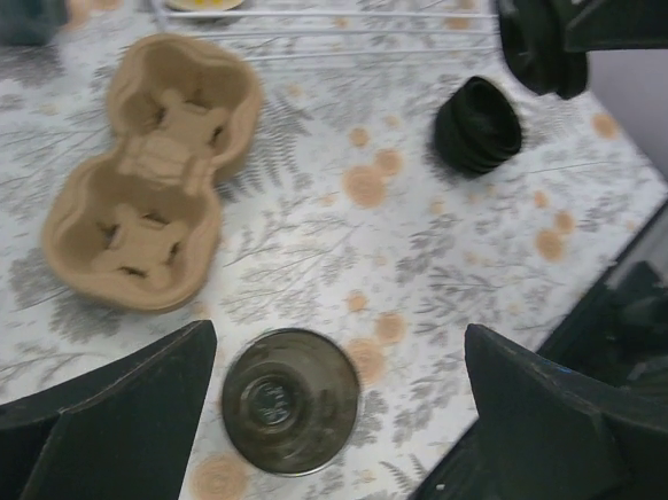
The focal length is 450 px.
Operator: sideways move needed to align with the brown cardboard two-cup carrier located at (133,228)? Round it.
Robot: Lining my fingers up with the brown cardboard two-cup carrier located at (133,228) takes a sideways move of 0.16 metres left.
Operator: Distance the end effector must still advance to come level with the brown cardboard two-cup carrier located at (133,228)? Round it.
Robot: To be level with the brown cardboard two-cup carrier located at (133,228), the gripper must still advance 0.17 metres.
